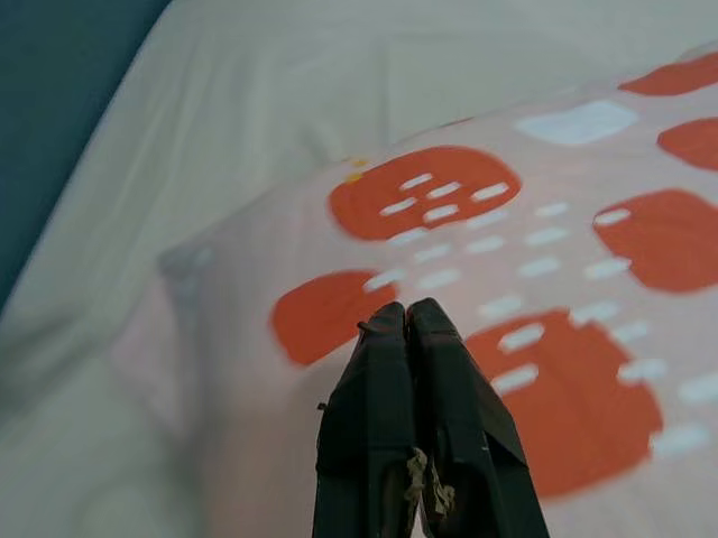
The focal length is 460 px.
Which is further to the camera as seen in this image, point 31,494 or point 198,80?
point 198,80

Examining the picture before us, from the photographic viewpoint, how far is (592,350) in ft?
0.552

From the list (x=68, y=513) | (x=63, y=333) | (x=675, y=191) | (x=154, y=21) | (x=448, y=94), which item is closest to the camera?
(x=675, y=191)

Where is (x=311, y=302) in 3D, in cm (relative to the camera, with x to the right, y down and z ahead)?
(-2.3, 1.6, 20.8)

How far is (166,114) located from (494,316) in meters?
0.526

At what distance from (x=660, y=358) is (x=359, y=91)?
454 millimetres

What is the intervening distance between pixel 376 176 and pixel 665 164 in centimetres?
13.8

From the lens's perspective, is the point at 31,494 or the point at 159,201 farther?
the point at 159,201

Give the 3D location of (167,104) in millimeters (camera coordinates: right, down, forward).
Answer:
(-244, -203, 582)

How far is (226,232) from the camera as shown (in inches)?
10.60

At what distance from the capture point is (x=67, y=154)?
542 mm

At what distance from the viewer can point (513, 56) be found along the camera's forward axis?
53.2 cm

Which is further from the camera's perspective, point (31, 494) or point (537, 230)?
point (31, 494)

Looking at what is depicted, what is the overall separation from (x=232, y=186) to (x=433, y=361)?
43.6 centimetres

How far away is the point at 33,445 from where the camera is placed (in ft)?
1.150

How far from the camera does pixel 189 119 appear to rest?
21.96 inches

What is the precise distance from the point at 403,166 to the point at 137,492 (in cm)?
27.8

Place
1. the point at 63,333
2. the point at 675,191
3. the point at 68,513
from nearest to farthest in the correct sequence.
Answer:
the point at 675,191
the point at 68,513
the point at 63,333

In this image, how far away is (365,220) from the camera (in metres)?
0.230

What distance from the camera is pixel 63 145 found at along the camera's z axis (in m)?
0.535

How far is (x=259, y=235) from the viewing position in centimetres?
24.8

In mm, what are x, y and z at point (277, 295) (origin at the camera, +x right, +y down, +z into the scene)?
(-39, 13, 217)

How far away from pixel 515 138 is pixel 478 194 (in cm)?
5.4
